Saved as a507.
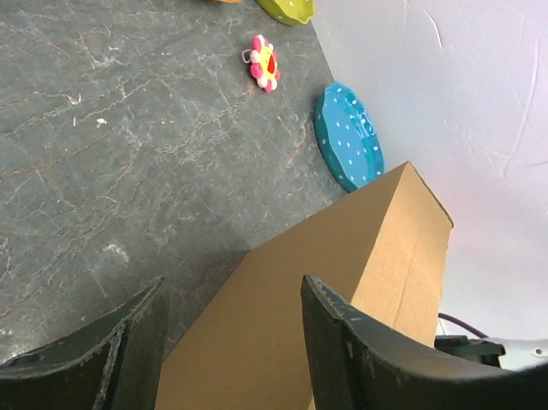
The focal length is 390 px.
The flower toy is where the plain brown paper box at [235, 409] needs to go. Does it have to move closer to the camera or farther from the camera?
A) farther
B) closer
A
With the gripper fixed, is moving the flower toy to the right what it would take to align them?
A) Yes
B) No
B
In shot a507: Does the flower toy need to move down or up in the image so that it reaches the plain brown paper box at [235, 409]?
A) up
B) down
B
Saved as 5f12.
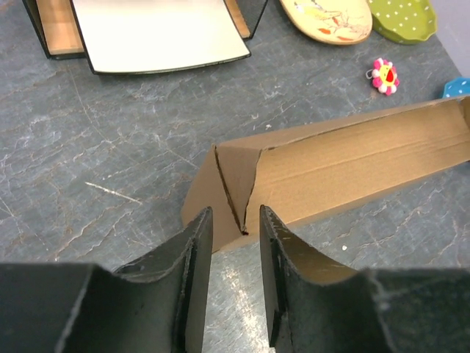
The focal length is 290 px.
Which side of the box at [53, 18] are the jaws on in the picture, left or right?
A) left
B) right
B
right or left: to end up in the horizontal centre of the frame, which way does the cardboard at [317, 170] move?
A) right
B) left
B
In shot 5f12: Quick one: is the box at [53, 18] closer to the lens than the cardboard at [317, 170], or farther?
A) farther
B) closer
A
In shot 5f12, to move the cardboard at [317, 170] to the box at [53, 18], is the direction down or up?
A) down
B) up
B
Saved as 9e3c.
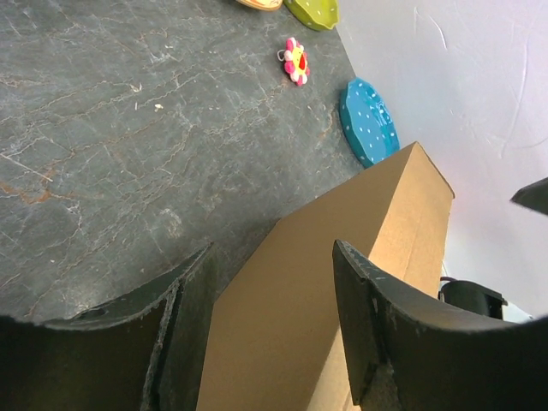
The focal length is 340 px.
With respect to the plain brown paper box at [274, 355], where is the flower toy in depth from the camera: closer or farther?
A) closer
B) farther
B
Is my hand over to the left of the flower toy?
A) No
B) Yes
B
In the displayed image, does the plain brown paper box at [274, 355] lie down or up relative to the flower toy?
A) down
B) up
A
